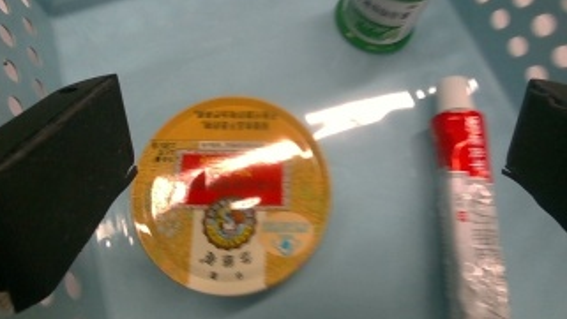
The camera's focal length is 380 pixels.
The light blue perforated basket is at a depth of 186 millimeters.
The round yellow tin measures 66 millimeters across.
